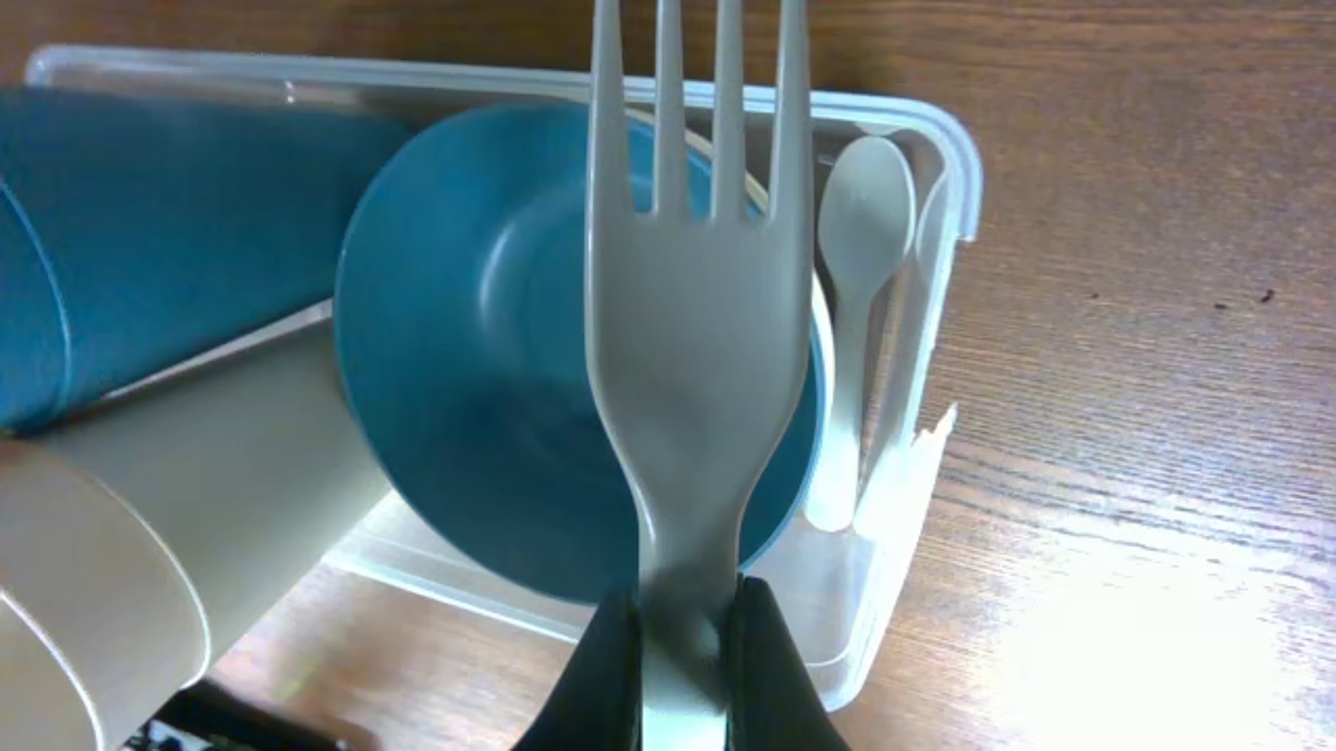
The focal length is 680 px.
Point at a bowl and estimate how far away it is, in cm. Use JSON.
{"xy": [462, 268], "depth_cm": 26.0}
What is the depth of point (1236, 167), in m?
0.21
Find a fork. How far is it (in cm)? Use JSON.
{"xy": [698, 282], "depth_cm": 9.1}
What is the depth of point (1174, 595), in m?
0.26
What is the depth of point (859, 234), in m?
0.24
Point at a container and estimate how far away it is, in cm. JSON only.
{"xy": [838, 572], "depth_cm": 30.6}
